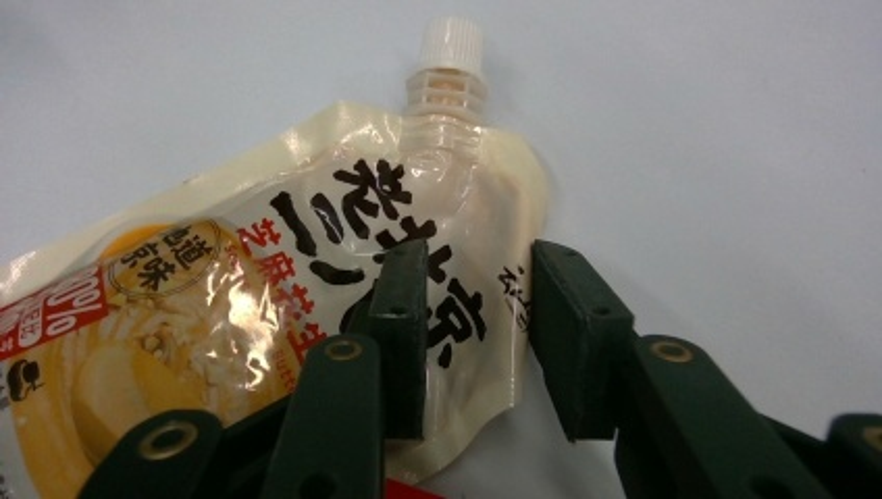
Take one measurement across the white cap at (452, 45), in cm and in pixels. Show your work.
Actual span ≈ 1.6 cm
Edges: (423, 41), (480, 50)
Apparent span = √((480 − 423)² + (50 − 41)²) = 58 px
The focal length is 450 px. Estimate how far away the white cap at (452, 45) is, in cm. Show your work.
Distance from the camera = focal length × actual span / apparent span = 450 × 1.6 / 58 = 12.4 cm
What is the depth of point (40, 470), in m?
0.082
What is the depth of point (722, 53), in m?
0.141
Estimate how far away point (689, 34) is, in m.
0.144
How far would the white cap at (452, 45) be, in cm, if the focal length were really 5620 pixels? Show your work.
Distance from the camera = focal length × actual span / apparent span = 5620 × 1.6 / 58 = 155.0 cm
